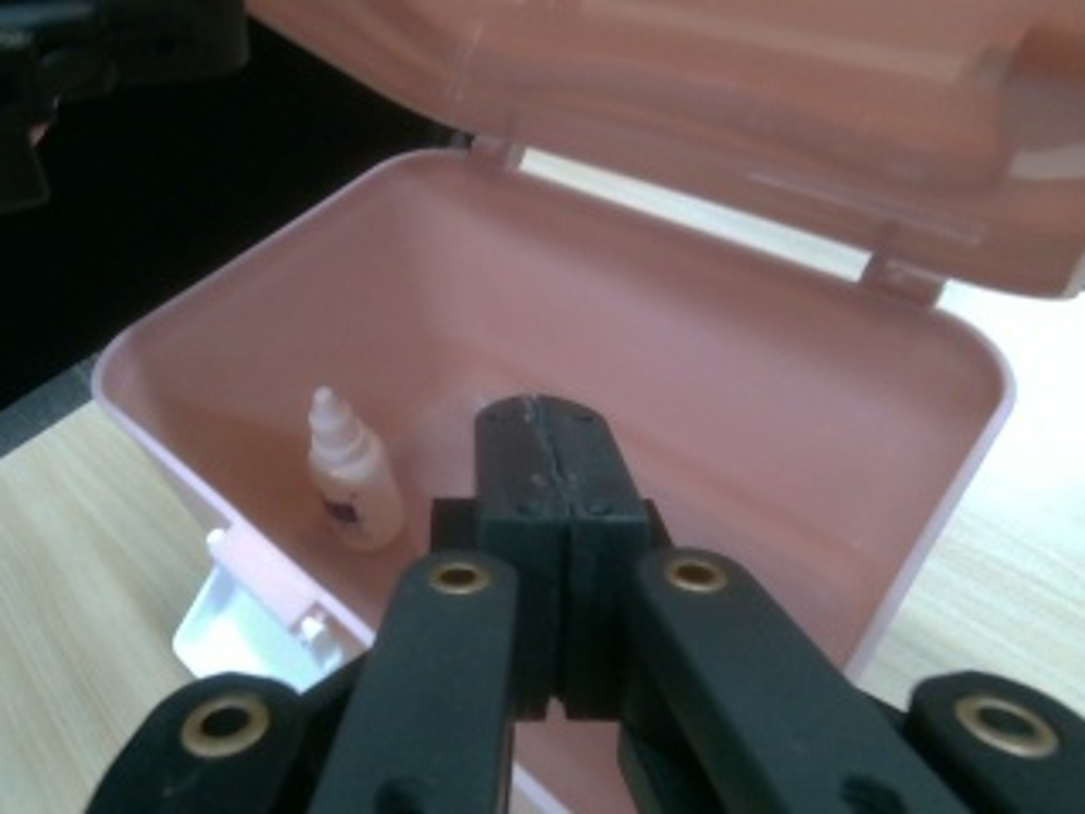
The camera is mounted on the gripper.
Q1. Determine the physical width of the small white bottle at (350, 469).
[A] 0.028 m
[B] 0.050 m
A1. [A]

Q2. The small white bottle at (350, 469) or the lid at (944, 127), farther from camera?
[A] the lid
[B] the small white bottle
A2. [B]

